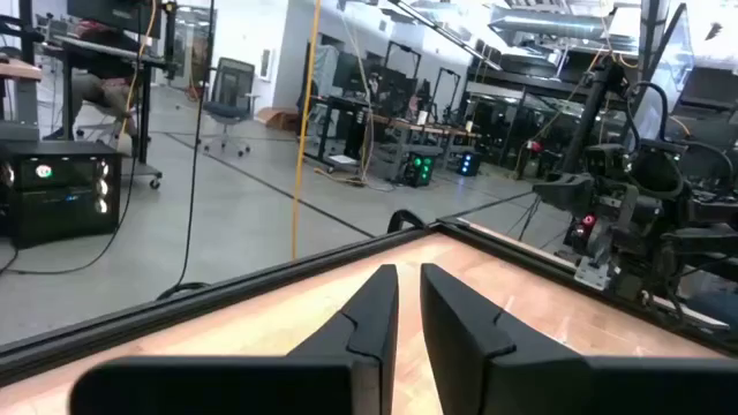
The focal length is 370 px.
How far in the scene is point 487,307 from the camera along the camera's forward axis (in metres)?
0.076

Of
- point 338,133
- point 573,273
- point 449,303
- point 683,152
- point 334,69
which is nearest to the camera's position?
point 449,303

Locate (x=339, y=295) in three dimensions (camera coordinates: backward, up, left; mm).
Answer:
(-477, -108, 42)

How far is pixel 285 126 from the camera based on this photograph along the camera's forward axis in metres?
5.815

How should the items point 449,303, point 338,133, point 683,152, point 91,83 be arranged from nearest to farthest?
point 449,303, point 683,152, point 91,83, point 338,133

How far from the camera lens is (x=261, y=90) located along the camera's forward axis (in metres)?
5.563

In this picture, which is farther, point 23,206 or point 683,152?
point 23,206

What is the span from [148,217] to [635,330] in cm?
261.5

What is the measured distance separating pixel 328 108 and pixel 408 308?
4.383 metres

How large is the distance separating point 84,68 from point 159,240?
1340 millimetres

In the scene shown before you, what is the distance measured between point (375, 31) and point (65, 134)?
3847 millimetres

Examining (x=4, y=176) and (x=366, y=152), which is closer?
(x=4, y=176)

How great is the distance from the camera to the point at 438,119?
5.229 metres

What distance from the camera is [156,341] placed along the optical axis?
0.334 meters

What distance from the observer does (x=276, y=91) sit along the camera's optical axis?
5.617 m

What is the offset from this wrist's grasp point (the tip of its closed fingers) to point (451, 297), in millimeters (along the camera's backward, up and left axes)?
(28, 0, -7)

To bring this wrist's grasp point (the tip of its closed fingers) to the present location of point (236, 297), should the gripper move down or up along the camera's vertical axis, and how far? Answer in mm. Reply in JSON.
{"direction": "down", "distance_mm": 77}

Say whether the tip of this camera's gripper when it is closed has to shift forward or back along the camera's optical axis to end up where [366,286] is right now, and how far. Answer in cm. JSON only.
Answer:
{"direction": "back", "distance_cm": 2.1}

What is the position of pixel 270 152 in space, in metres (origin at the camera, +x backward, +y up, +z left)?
(-4.943, 0.772, 1.347)

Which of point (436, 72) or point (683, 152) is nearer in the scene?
point (683, 152)

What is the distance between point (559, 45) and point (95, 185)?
509.1cm

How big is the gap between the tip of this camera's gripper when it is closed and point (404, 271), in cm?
48.8

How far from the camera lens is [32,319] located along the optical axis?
1.387 m

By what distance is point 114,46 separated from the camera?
8.110ft

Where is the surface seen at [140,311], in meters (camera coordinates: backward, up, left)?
(-0.347, -0.094, 0.217)

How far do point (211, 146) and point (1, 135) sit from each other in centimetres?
264.9

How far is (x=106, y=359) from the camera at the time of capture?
304 mm
